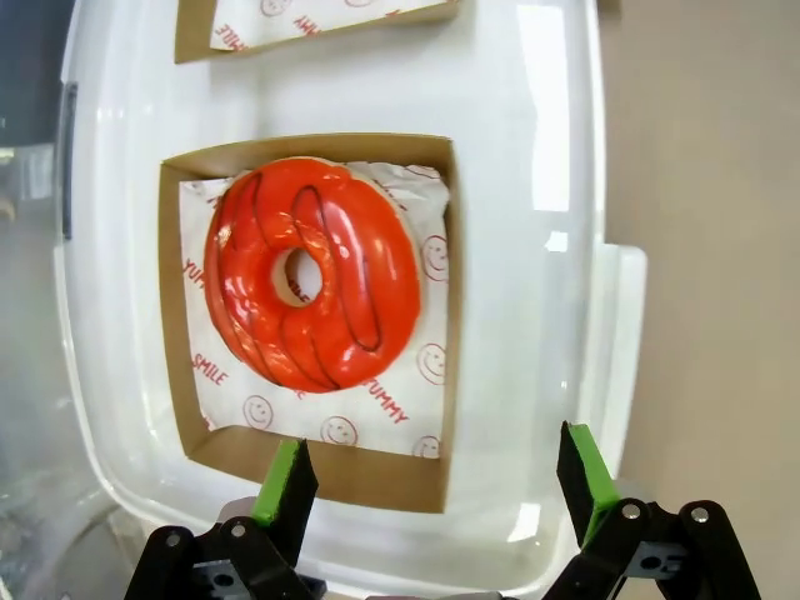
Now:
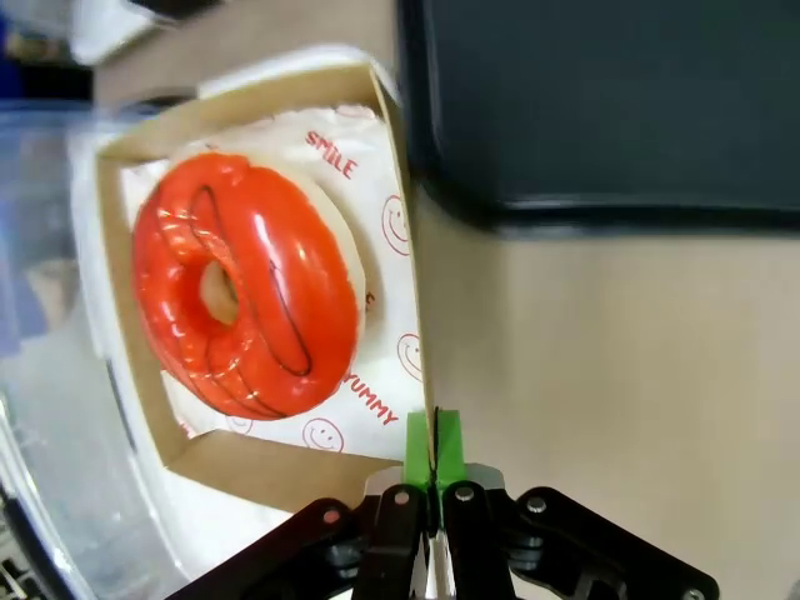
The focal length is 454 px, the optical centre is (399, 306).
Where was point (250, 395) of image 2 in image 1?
moved
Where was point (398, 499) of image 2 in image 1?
on the gripper
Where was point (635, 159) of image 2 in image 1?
out of view
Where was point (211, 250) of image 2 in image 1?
moved
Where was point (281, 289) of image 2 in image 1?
moved
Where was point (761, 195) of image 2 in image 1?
out of view
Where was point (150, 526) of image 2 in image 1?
[64, 388]
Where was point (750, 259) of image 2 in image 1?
out of view
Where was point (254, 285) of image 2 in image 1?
moved
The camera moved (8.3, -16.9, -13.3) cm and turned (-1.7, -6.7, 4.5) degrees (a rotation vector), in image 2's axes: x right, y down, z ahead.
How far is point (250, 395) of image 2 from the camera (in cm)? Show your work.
Same point in image 1: it moved, so can't triangulate
Estimated depth ≈ 13.0 cm
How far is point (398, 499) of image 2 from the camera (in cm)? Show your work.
Same point in image 1: it moves with the camera, so can't triangulate
Estimated depth ≈ 10.0 cm
